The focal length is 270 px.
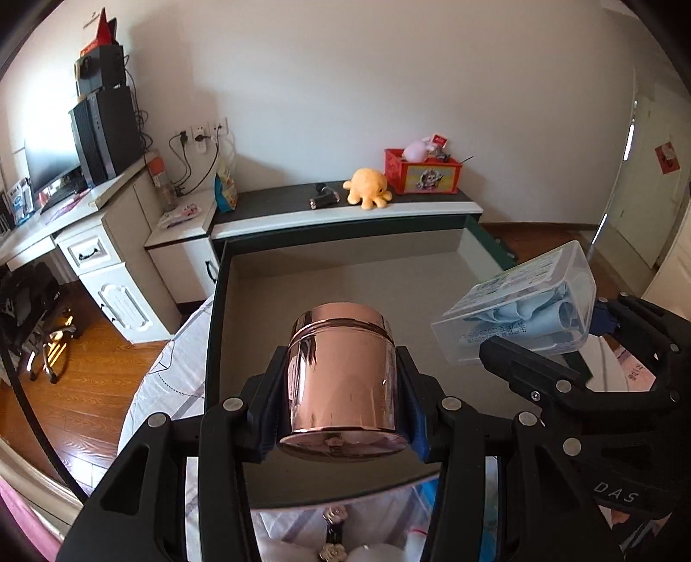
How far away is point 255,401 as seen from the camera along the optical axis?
7.8cm

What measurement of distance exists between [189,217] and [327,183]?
25.62 inches

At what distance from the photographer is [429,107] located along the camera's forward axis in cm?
104.1

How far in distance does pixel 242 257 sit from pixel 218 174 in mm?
882

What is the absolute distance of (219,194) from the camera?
986 millimetres

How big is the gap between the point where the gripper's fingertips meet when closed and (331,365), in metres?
0.044

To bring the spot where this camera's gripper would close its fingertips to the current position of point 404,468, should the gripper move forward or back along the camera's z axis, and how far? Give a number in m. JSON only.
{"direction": "forward", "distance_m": 0.022}

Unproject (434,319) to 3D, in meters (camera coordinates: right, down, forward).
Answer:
(0.095, 0.035, 0.253)

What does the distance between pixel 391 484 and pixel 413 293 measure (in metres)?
0.200

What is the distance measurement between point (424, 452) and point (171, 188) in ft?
4.371

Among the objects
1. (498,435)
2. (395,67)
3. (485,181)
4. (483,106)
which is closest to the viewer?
(498,435)

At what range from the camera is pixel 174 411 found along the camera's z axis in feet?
0.590

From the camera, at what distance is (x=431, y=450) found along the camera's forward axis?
63 mm

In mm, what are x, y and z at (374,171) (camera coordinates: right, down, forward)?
(141, -456, 1006)

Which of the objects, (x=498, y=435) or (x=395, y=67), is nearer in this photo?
(x=498, y=435)

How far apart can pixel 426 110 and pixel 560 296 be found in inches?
52.48

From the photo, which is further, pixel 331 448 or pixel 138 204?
pixel 138 204

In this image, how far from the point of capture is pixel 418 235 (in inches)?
11.52

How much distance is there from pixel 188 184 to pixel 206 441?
4.327 ft

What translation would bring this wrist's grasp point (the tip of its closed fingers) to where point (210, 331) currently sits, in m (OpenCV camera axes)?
(-0.096, 0.001, 0.050)

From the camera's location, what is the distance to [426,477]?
0.373ft

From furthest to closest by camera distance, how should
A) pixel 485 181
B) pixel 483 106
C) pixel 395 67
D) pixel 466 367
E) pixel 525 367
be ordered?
pixel 485 181, pixel 483 106, pixel 395 67, pixel 466 367, pixel 525 367

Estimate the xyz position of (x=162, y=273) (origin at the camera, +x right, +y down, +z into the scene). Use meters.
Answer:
(-0.763, -0.049, 0.964)

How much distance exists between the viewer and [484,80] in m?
0.933

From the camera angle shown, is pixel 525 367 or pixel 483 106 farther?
pixel 483 106

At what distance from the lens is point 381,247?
0.296 metres

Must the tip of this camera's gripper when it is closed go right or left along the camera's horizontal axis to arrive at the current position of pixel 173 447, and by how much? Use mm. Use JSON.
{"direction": "left", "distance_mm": 50}
